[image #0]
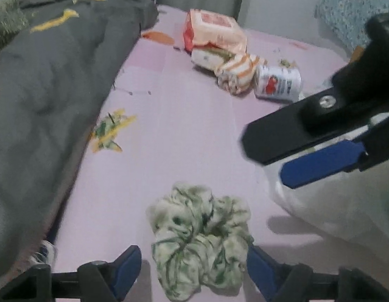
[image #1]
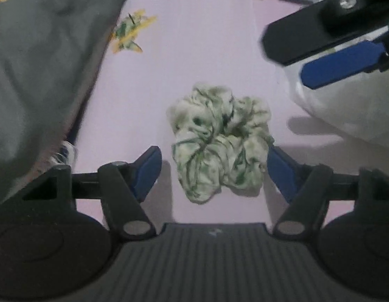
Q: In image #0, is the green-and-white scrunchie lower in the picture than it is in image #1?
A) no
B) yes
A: B
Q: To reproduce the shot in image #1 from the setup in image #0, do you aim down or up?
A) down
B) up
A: A
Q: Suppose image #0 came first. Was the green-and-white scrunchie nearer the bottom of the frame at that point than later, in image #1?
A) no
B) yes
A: B
